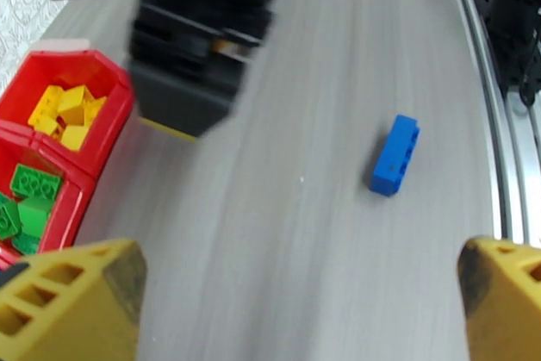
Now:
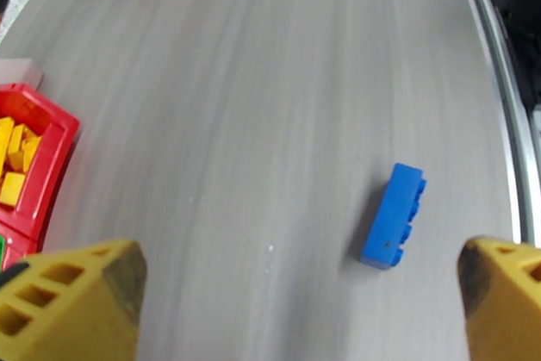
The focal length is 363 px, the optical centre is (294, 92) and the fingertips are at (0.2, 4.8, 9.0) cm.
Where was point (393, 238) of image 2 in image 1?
[395, 164]
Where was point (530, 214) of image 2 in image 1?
[504, 169]
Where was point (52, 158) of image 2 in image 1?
[116, 111]
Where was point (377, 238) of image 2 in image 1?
[384, 163]
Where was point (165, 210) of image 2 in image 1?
[215, 154]
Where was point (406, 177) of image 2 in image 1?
[404, 125]
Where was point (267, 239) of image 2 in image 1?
[299, 173]
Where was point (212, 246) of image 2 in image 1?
[254, 180]
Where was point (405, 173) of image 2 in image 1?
[404, 122]
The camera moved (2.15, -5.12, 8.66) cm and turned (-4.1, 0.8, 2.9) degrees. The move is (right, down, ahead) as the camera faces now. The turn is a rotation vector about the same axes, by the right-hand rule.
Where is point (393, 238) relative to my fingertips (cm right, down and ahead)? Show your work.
Same point in image 1: (395, 164)
Lens distortion: too large to triangulate
Depth by eye ≈ 19.1 cm
Right of the camera ≈ 5.7 cm
Down from the camera ≈ 8.5 cm
From the fingertips = (right, down, depth) - fingertips = (5.7, 8.5, 19.1) - (0.2, 4.8, 9.0) = (5.5, 3.7, 10.1) cm
Would closing now pinch that exact spot? no
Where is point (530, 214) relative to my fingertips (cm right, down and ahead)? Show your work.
Same point in image 1: (504, 169)
Lens distortion: too large to triangulate
Depth by eye ≈ 20.8 cm
Right of the camera ≈ 17.3 cm
Down from the camera ≈ 9.0 cm
From the fingertips = (right, down, depth) - fingertips = (17.3, 9.0, 20.8) - (0.2, 4.8, 9.0) = (17.1, 4.2, 11.8) cm
Would closing now pinch that exact spot? no
